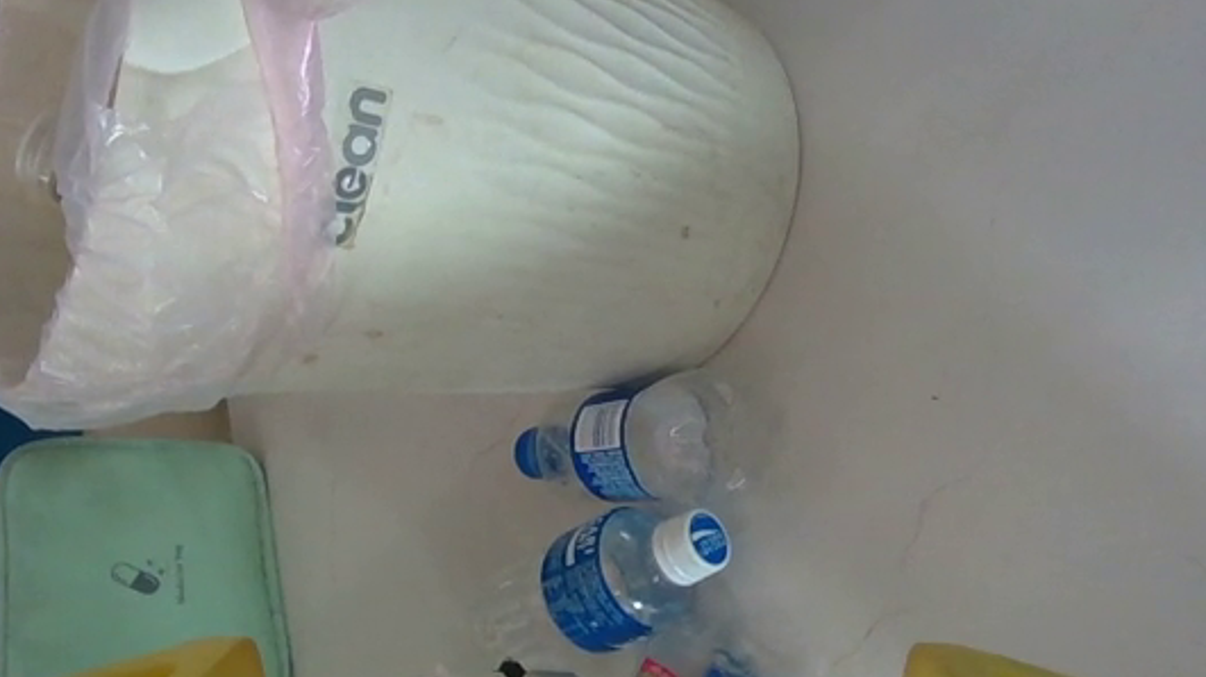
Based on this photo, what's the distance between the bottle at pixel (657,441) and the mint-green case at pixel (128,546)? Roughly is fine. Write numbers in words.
fifty-six centimetres
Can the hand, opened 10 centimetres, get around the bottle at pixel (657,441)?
yes
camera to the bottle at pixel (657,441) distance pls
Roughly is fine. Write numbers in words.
forty centimetres
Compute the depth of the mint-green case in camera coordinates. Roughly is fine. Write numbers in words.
seventy-five centimetres
